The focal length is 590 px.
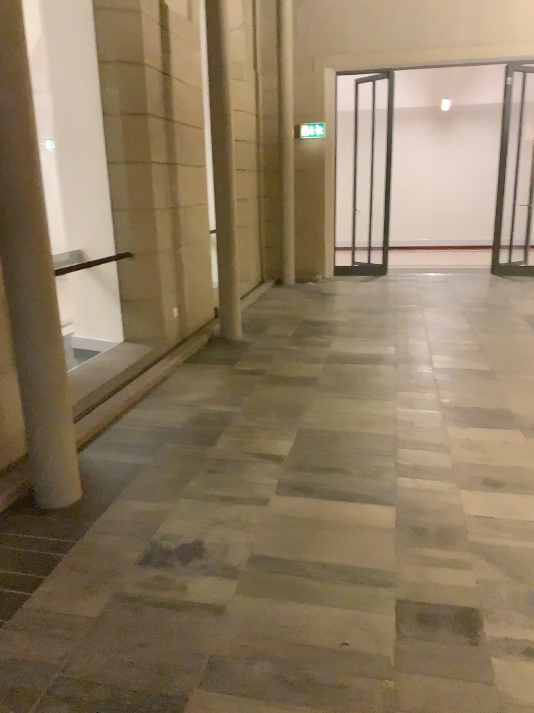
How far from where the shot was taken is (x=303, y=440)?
3588mm

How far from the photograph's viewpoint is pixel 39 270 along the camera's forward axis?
2676 mm

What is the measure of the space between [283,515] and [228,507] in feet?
0.91

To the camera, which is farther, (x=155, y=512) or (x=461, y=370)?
(x=461, y=370)

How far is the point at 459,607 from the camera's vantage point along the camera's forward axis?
7.07 ft

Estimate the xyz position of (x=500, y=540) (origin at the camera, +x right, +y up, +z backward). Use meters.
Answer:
(1.01, -0.82, -2.54)

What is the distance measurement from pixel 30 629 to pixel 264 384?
270 cm

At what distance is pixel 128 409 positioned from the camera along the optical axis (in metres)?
4.09

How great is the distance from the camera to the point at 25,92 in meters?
2.49

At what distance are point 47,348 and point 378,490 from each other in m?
1.75

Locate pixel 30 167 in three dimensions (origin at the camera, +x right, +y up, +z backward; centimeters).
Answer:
(-101, 78, -254)

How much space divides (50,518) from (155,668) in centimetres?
114

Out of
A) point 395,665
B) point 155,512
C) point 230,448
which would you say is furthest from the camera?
point 230,448

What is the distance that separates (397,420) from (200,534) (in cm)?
172

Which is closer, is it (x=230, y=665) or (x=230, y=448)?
(x=230, y=665)

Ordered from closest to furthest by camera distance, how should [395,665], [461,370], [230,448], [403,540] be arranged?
[395,665] < [403,540] < [230,448] < [461,370]

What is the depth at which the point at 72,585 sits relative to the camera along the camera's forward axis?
2.31 m

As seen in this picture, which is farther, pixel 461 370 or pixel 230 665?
pixel 461 370

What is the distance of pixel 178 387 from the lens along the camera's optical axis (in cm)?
453

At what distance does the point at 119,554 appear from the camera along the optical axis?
250cm

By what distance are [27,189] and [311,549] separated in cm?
197

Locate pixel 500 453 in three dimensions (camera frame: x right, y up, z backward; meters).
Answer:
(1.33, -0.60, -3.37)

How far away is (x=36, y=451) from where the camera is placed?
2.89m
